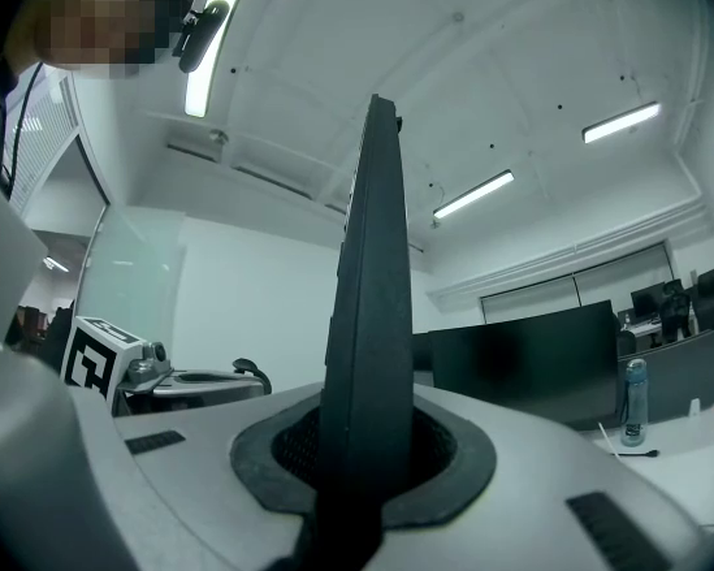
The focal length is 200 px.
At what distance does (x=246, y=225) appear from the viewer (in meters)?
2.391

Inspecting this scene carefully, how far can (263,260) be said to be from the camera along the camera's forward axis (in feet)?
7.825

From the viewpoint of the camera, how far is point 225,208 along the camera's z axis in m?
2.279

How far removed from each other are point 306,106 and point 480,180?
2.700 m

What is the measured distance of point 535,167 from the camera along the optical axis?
6.257ft

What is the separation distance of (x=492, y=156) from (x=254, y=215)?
3464 mm

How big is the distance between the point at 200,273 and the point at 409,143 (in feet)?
9.839

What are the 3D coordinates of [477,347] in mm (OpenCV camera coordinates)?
(405, 215, 580)

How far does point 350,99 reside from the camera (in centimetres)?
165.7

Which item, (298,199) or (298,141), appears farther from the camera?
(298,199)

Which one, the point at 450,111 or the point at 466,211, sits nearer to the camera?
the point at 450,111

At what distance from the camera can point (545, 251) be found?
2.355 meters

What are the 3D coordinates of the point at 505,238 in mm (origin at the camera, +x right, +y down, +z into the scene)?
(2658, -835, 2927)

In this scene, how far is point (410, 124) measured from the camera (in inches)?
74.86

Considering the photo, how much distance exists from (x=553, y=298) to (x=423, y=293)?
2.421 meters

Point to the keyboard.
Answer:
(372,332)

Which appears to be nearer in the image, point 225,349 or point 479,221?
point 225,349

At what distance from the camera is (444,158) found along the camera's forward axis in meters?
2.294
